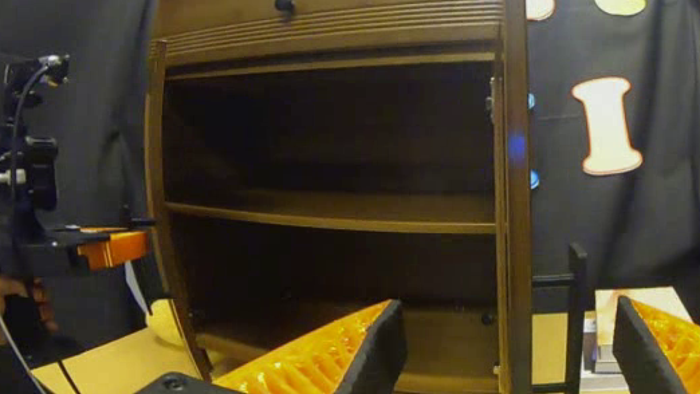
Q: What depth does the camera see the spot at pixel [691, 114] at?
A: 935 mm
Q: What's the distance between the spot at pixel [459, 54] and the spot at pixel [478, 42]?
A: 27 mm
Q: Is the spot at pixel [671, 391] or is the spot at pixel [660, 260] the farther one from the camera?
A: the spot at pixel [660, 260]
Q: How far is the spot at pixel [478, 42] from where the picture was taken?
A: 437 mm
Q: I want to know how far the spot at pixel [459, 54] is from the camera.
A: 449 mm
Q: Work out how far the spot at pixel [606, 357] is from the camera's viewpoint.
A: 569 mm
